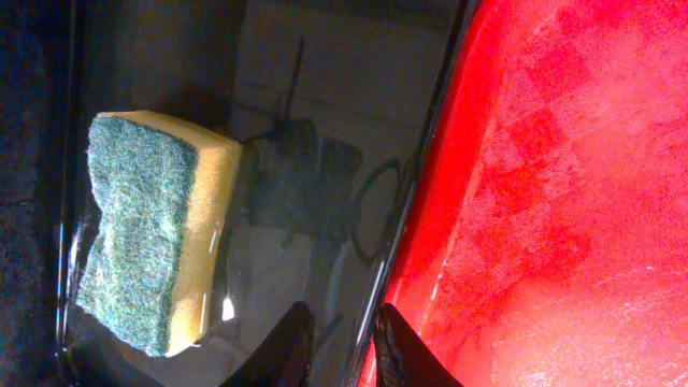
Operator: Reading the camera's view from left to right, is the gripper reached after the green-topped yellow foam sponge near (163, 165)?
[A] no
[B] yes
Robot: B
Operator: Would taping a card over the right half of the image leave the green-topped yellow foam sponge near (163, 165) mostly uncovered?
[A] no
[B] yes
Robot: B
